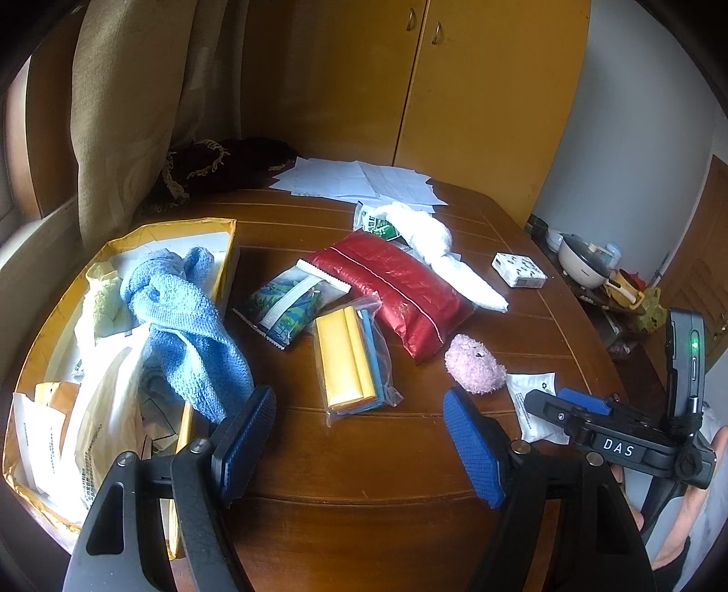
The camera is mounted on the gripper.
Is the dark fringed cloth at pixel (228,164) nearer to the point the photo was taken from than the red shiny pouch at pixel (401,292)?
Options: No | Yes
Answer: No
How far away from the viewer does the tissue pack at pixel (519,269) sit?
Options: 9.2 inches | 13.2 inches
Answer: 13.2 inches
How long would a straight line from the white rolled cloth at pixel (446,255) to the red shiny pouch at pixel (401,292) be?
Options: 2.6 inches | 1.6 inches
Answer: 2.6 inches
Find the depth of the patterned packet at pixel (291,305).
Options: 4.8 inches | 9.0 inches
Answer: 9.0 inches
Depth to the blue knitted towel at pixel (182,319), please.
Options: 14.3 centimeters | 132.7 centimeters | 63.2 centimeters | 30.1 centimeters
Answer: 14.3 centimeters
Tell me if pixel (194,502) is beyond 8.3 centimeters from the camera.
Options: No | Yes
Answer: No
